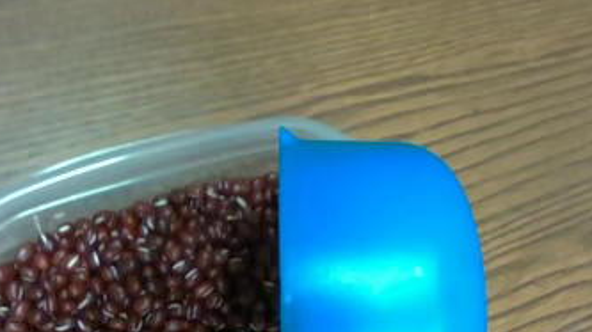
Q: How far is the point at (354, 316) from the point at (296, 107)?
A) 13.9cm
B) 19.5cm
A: B)
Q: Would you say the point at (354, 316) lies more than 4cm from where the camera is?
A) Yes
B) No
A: A)
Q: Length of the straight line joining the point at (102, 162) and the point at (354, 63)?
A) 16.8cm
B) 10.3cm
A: A)
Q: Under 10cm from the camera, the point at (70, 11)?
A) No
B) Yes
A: A)
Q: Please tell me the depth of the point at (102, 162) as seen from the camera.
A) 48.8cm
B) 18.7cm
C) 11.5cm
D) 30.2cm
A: B)
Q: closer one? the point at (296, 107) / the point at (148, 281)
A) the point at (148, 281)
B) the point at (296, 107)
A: A)
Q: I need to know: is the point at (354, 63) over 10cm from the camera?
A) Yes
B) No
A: A)
